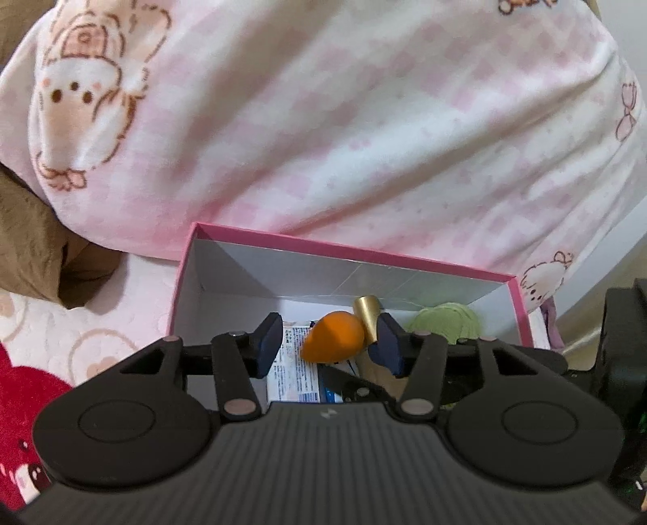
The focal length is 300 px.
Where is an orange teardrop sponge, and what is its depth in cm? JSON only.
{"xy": [335, 338], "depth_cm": 22.3}
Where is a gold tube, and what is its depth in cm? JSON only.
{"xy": [367, 307], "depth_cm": 25.9}
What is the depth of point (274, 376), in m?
0.221
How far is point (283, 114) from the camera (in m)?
0.159
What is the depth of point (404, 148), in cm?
18.5
